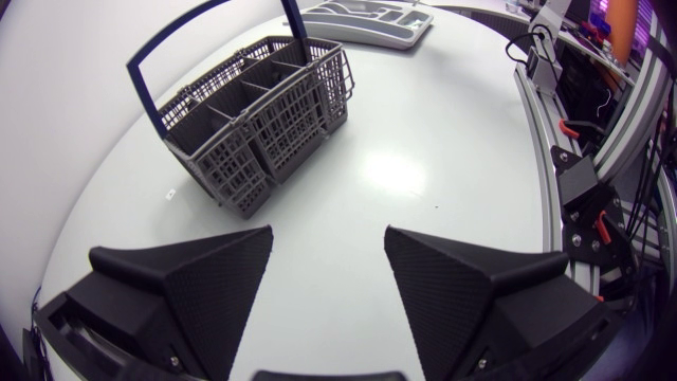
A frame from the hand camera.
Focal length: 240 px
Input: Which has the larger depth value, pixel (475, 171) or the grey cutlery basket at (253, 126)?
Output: pixel (475, 171)
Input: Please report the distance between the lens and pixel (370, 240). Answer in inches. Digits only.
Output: 9.2
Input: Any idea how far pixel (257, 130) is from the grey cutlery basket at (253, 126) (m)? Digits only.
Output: 0.008
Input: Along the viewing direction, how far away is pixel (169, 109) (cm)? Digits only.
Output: 25.4
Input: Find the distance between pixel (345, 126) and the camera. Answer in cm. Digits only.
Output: 34.1
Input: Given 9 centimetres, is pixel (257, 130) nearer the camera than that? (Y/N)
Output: N
